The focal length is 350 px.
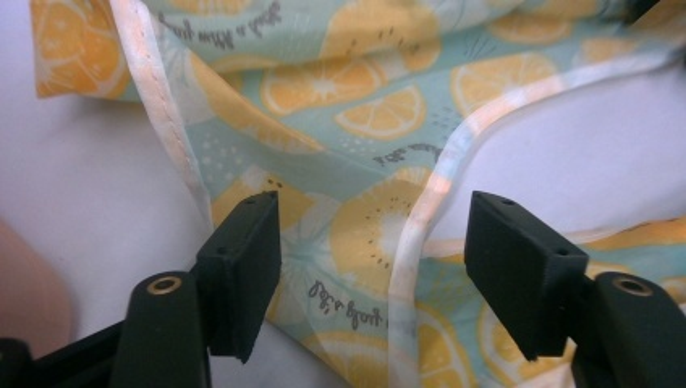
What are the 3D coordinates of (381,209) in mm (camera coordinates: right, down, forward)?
(12, 5, 110)

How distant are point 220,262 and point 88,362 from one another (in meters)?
0.03

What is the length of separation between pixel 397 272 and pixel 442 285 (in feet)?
0.04

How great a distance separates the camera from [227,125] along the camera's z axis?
0.10 m

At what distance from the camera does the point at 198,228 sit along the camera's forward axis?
0.367ft

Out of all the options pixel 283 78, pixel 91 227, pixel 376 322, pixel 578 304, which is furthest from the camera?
pixel 283 78

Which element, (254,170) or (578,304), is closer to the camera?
(578,304)

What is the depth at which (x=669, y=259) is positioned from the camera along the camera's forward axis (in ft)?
0.36

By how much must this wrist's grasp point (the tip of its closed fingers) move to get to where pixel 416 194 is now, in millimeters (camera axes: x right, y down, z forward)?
(15, -7, 4)

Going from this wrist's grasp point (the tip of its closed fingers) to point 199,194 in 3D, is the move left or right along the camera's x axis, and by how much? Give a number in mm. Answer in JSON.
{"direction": "left", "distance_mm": 52}

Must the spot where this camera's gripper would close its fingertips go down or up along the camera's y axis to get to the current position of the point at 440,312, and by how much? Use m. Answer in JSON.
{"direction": "down", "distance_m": 0.025}

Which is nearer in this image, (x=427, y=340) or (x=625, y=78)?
(x=427, y=340)

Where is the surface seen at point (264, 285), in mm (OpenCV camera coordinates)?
(-18, 21, 80)

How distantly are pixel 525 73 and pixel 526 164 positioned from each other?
0.145 feet

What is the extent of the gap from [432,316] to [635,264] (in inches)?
2.58

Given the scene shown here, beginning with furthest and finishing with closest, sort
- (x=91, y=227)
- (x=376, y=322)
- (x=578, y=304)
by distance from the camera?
(x=91, y=227)
(x=376, y=322)
(x=578, y=304)

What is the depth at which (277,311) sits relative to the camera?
100mm

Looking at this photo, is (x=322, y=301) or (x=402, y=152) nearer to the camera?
(x=322, y=301)

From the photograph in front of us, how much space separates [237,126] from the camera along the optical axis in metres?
0.10

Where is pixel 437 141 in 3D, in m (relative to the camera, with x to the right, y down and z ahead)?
(0.036, -0.020, 0.136)

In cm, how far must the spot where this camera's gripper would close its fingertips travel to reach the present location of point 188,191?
6.1

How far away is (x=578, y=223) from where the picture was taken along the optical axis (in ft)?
0.41

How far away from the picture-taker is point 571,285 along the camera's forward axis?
0.07 metres

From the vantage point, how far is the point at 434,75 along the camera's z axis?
14.9 cm

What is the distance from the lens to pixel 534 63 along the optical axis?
15.4cm

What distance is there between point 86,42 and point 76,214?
0.06 m
